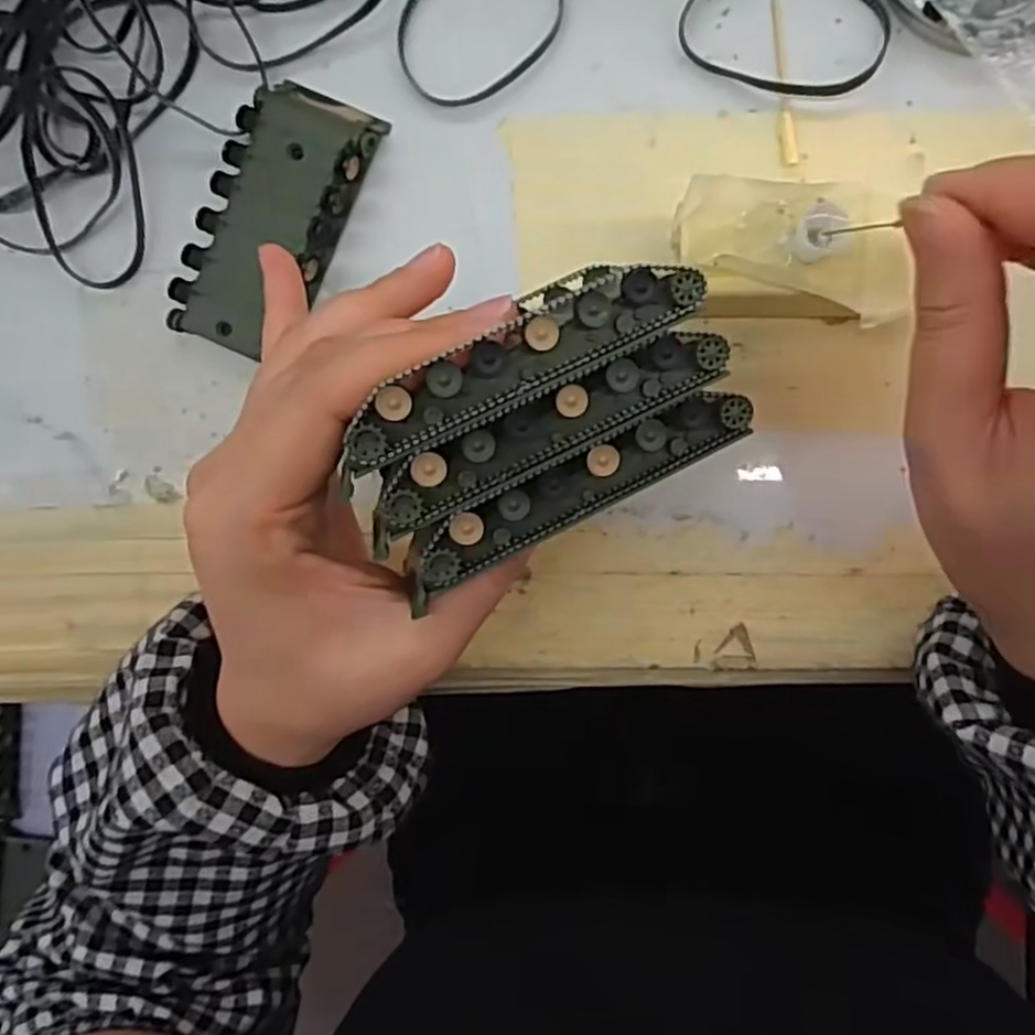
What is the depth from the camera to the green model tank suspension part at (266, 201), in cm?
26.9
